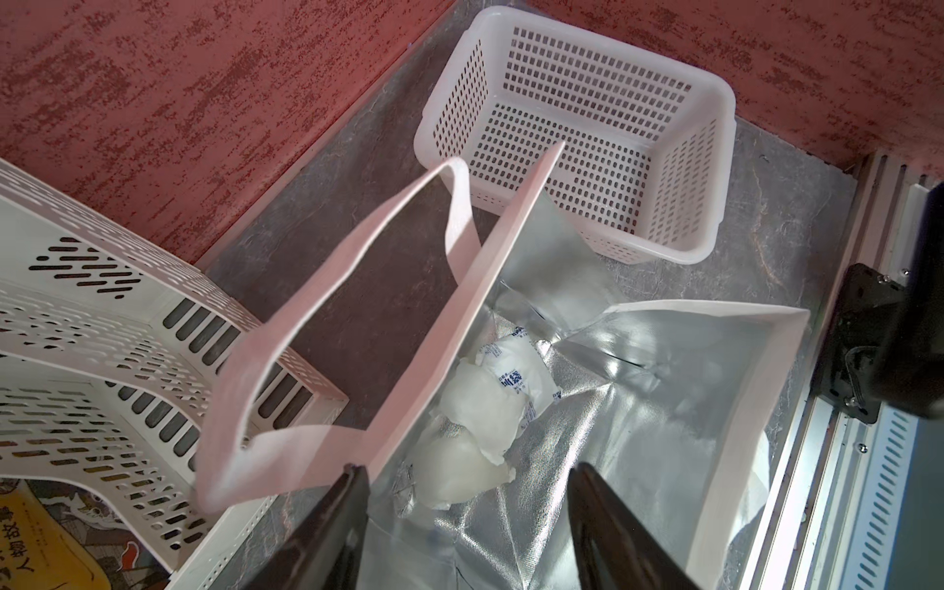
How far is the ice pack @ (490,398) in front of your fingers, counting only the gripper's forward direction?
203mm.
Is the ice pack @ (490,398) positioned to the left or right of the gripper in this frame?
Right.
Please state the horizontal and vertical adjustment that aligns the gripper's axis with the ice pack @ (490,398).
Right: 24mm, then down: 165mm.
